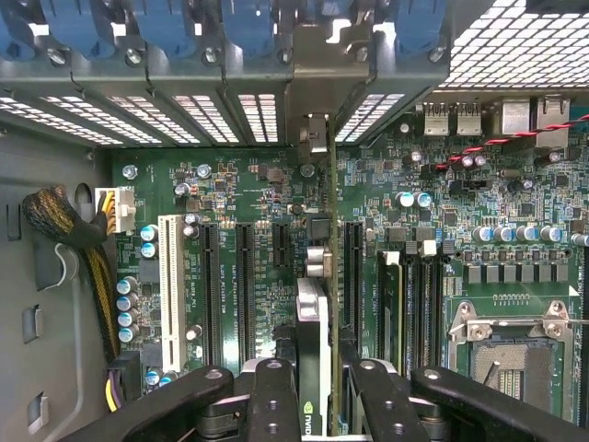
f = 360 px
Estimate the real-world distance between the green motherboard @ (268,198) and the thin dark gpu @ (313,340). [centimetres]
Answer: 10 centimetres
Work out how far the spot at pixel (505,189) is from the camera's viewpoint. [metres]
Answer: 0.21 metres
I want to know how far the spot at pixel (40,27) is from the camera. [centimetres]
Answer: 9 centimetres
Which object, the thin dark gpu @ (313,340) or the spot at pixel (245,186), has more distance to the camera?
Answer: The spot at pixel (245,186)
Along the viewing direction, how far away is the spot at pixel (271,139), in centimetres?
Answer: 19 centimetres
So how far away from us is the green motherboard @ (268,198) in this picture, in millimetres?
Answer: 208 millimetres
